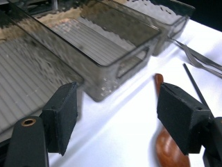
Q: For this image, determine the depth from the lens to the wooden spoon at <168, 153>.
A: Estimated at 18.5 centimeters.
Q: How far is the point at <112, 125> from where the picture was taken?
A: Its depth is about 21.7 centimeters.
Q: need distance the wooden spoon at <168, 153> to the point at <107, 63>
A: Approximately 18.8 centimeters.
